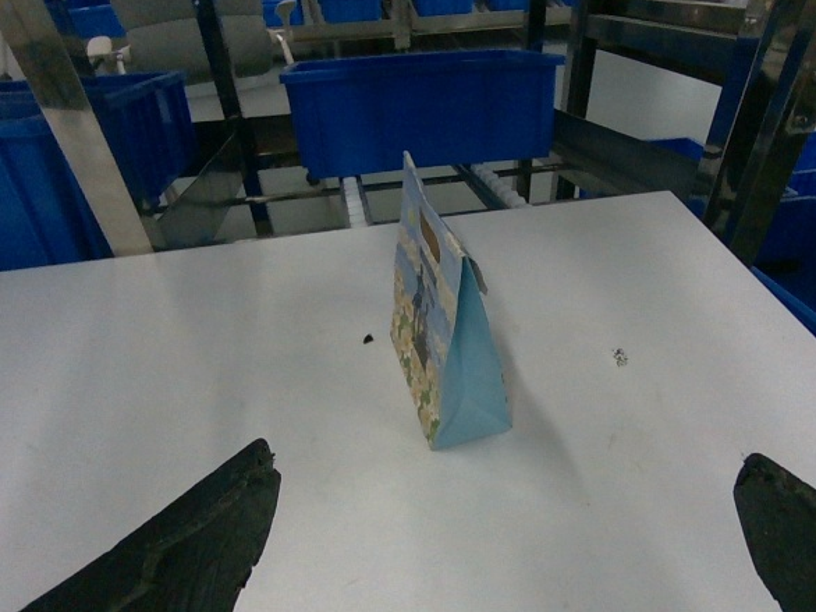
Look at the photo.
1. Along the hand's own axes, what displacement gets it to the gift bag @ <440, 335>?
2.3 cm left, then 9.8 cm down, then 21.2 cm forward
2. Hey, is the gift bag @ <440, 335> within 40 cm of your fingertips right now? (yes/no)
Yes
